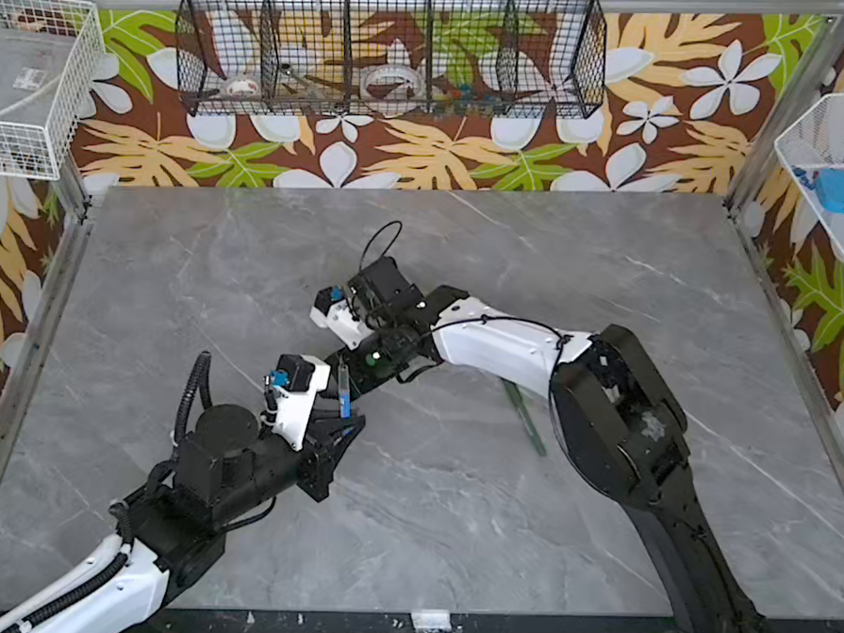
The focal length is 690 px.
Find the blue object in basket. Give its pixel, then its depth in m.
(840, 189), 0.875 m
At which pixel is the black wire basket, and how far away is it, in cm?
(443, 42), 99.5 cm
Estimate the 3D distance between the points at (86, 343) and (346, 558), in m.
0.511
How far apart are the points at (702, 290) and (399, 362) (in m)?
0.559
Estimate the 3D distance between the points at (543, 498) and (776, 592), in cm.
28.6
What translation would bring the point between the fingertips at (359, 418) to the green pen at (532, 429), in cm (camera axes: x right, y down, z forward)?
23.4, 5.0, 15.8
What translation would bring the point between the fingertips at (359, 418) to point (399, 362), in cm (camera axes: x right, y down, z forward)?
4.8, -5.4, 7.3
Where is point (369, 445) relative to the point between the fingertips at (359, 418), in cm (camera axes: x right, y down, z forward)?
1.0, 7.0, 15.1
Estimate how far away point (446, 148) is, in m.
1.184
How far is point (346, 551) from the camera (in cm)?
85.3
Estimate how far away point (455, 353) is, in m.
0.737
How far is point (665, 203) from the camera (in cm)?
123.8
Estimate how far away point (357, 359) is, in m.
0.896
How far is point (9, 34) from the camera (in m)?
0.952
